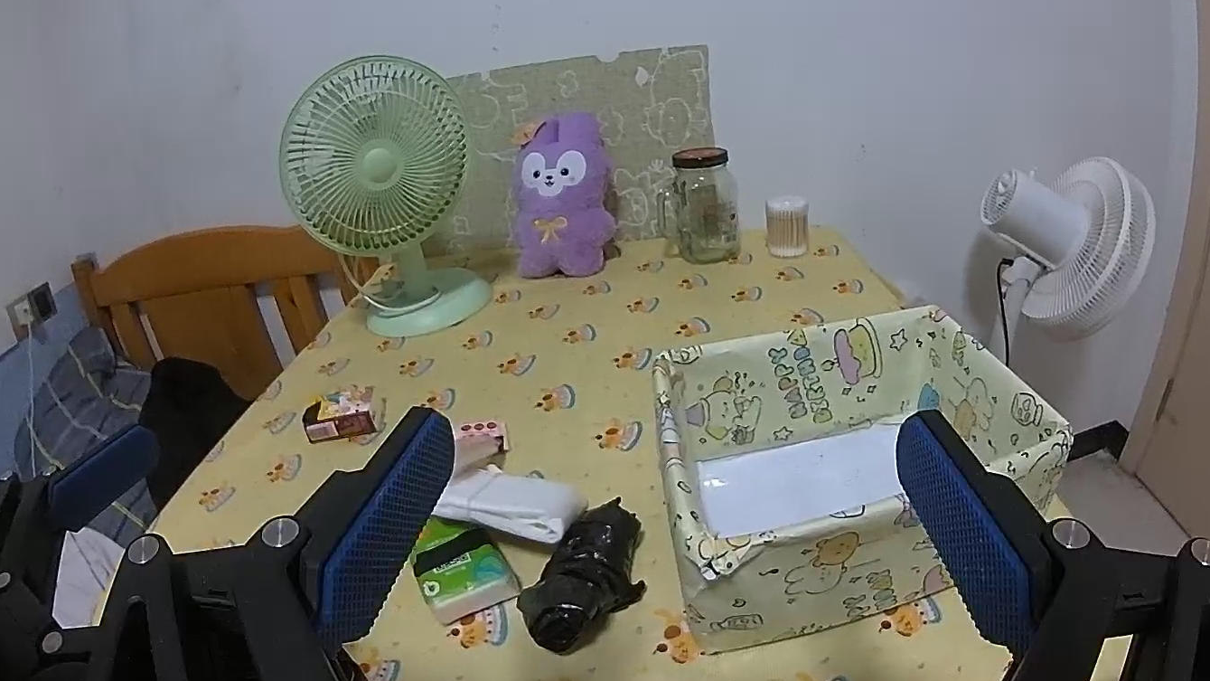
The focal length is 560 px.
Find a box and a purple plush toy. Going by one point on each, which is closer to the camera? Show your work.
Box: pixel (775, 429), depth ≈ 36.7 cm
Purple plush toy: pixel (565, 225), depth ≈ 72.1 cm
Compare the depths: 36.7 < 72.1
Closer to the camera: box
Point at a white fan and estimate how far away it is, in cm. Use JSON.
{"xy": [1082, 233], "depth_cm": 66.0}
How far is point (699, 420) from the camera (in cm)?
35.6
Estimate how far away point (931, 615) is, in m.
0.23
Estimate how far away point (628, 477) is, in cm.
37.7
